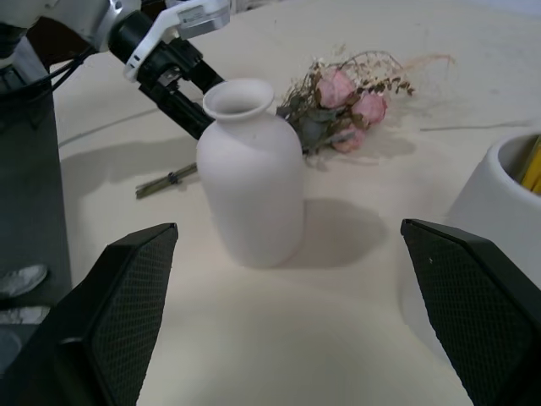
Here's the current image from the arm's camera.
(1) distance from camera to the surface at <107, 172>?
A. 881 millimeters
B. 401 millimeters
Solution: B
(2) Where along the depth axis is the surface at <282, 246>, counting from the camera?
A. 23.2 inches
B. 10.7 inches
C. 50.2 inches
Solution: B
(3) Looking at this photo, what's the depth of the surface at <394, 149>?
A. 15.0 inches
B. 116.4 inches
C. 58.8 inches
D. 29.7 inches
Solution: A
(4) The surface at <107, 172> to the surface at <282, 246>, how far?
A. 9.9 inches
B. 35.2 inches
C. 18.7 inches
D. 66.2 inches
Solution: A
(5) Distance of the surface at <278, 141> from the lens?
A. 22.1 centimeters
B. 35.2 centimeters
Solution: A
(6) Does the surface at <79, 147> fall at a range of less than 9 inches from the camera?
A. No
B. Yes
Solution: A
